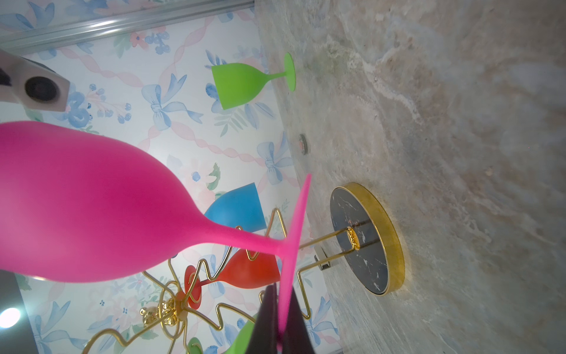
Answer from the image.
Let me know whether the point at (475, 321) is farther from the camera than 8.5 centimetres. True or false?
True
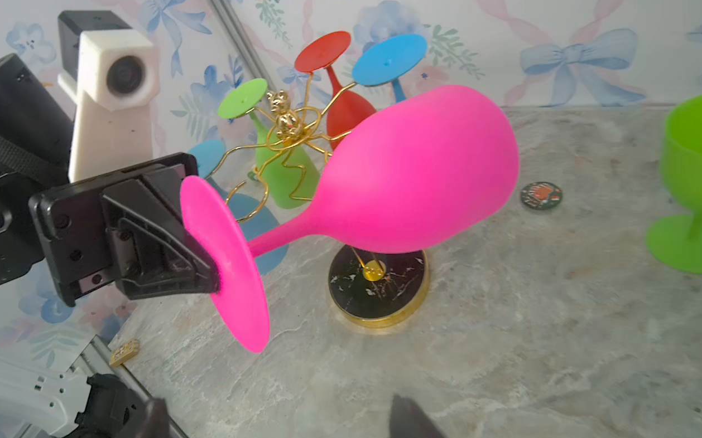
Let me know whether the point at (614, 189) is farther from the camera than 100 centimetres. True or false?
False
